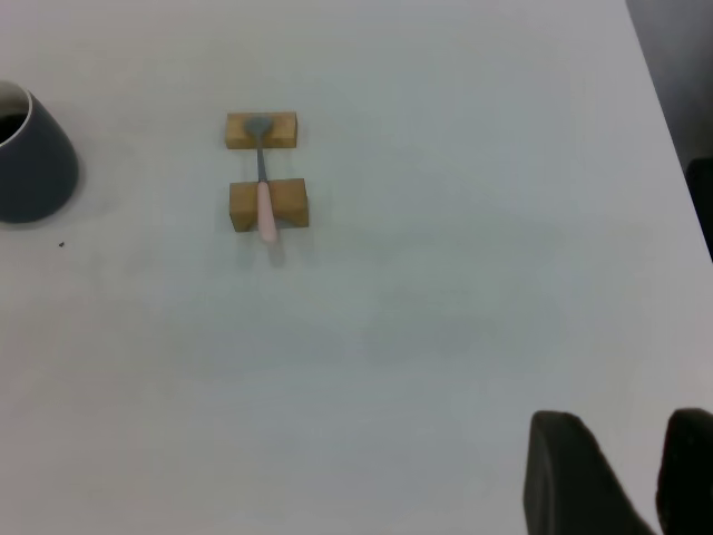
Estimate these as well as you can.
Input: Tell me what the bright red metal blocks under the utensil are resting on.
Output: The blocks are brown and look wooden, not bright red metal, and they rest on a pale, whitish tabletop.
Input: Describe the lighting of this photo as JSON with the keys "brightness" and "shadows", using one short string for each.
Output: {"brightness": "moderate", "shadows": "soft"}
Input: How far would I have to move to get from the spoon @ (264,190) to the surface at (46,399) in a straight line?
Output: About 22.3 centimetres.
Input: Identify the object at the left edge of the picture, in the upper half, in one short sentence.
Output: It is a dark grey cup with a pale rim.
Input: From where this photo was taken, how far away is the cup @ (28,162)?
Output: About 52.7 centimetres.
Input: So which is further, the spoon @ (264,190) or the surface at (679,117)?
Output: The surface at (679,117).
